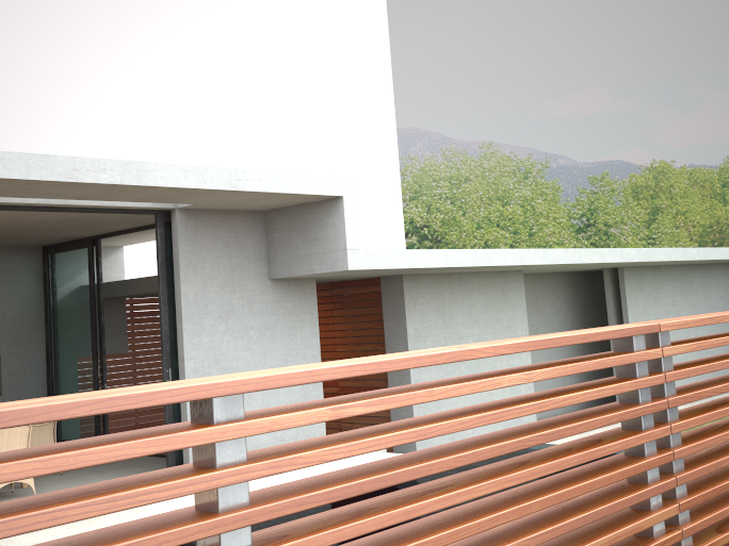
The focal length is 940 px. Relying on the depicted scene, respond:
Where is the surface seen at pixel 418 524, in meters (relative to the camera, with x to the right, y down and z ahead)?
(0.14, 0.63, 2.43)

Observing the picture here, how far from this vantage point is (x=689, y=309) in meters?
21.8

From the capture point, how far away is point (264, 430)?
6.36 feet

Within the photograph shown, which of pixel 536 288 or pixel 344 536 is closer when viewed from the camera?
pixel 344 536

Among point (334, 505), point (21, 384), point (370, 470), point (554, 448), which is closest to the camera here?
point (370, 470)

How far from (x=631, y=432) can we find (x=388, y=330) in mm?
11761

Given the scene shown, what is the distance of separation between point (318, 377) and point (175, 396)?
1.22ft

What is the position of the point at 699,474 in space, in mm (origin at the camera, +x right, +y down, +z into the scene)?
(1164, 696, 3345)

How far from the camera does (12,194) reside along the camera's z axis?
9461 millimetres

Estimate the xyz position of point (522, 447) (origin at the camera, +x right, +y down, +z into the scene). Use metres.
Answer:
(0.43, 0.47, 2.59)

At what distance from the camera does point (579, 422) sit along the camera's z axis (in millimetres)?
2825

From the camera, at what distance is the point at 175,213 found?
459 inches

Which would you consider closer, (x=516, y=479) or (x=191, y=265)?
(x=516, y=479)

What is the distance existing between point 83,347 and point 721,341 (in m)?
12.5

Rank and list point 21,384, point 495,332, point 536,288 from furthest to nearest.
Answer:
point 536,288, point 495,332, point 21,384

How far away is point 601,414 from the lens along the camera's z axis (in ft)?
9.70

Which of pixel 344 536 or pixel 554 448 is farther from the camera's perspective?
pixel 554 448

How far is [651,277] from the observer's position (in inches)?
812

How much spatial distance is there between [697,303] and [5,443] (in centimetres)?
1653

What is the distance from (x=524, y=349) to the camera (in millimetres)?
2639

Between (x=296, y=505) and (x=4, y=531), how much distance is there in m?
0.63

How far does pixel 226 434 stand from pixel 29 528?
1.39 feet

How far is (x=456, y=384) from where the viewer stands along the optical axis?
240cm
